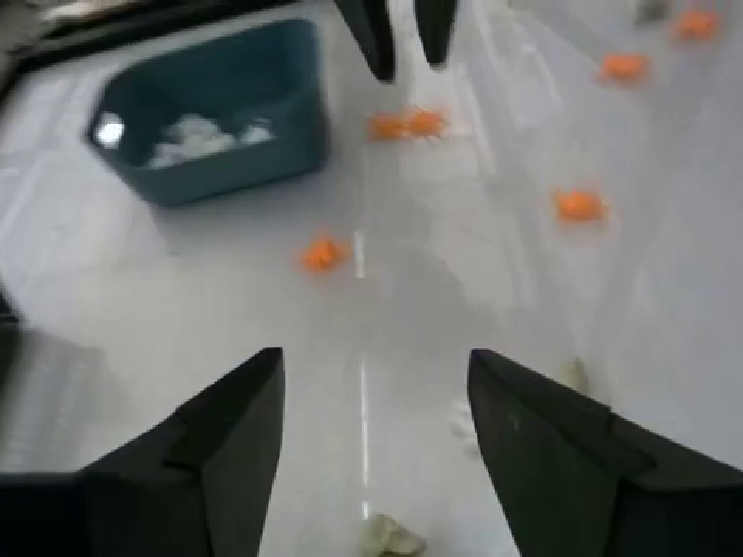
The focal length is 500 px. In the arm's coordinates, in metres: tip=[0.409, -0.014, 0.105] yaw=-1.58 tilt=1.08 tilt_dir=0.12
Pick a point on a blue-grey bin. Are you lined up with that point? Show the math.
Blue-grey bin: pixel (237, 79)
Where the gripper would land if it went straight down: (424, 514)
Gap right in the image ≈ -0.097 m
Gap up in the image ≈ 0.291 m
Image right, in the arm's axes = (cos(yaw), sin(yaw)) = (cos(-1.58), sin(-1.58)) = (-0.009, -1.000)
Image up, in the arm's axes = (-sin(yaw), cos(yaw)) = (1.000, -0.009)
Move = gap right × image right + gap up × image up = -0.097 × (-0.009, -1.000) + 0.291 × (1.000, -0.009) = (0.292, 0.094) m
Target = tip + move = (0.409, -0.014) + (0.292, 0.094) = (0.701, 0.080) m
Length of the move = √(0.292² + 0.094²) = 0.307 m
Lined up (within 0.02 m)? 0.307 ≥ 0.02, so no
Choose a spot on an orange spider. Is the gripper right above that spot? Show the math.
Orange spider: pixel (623, 64)
Where the gripper would land if it went straight down: (424, 514)
Gap right in the image ≈ 0.157 m
Gap up in the image ≈ 0.255 m
Image right, in the arm's axes = (cos(yaw), sin(yaw)) = (cos(-1.58), sin(-1.58)) = (-0.009, -1.000)
Image up, in the arm's axes = (-sin(yaw), cos(yaw)) = (1.000, -0.009)
Move = gap right × image right + gap up × image up = 0.157 × (-0.009, -1.000) + 0.255 × (1.000, -0.009) = (0.254, -0.159) m
Target = tip + move = (0.409, -0.014) + (0.254, -0.159) = (0.663, -0.173) m
Length of the move = √(0.254² + (-0.159)²) = 0.300 m
Lined up (within 0.02 m)? 0.300 ≥ 0.02, so no
